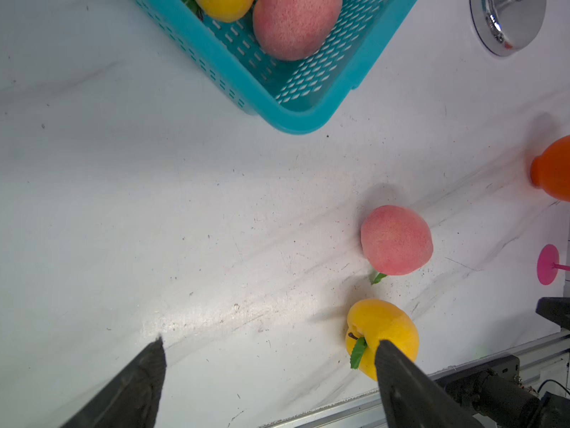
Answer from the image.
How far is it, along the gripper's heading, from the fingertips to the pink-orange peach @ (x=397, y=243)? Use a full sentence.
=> Projected onto the approach axis, the distance from the fingertips to the pink-orange peach @ (x=397, y=243) comes to 15.2 centimeters.
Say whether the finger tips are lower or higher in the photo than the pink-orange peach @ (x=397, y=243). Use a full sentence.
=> The finger tips are lower in the photo.
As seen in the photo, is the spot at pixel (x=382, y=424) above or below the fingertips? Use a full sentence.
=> In the photo, the spot at pixel (x=382, y=424) is below the fingertips.
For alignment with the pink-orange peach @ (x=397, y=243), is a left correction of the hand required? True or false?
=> False
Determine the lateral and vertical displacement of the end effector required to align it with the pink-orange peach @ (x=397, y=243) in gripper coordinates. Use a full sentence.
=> Aligning the claw with the pink-orange peach @ (x=397, y=243) in the gripper's own frame takes 13.9 centimeters right and 5.1 centimeters down.
